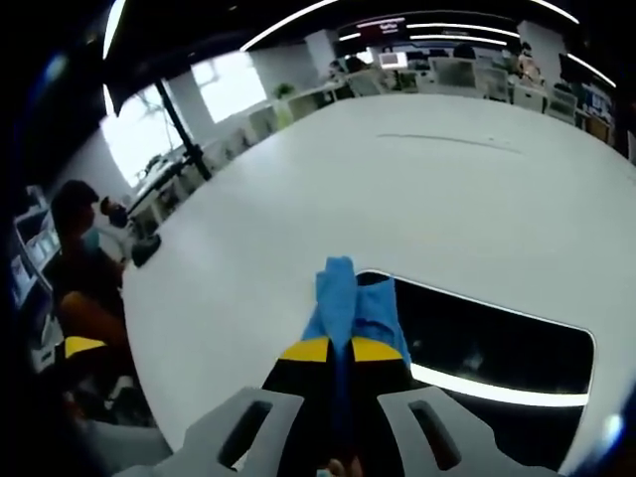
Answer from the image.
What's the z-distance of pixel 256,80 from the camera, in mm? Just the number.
3610

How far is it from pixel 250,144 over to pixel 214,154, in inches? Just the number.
33.1

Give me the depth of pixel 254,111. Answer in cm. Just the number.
348.3

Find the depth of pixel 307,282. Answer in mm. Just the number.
183

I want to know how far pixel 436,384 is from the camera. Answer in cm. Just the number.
9.2

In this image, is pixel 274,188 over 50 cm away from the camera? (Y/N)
N

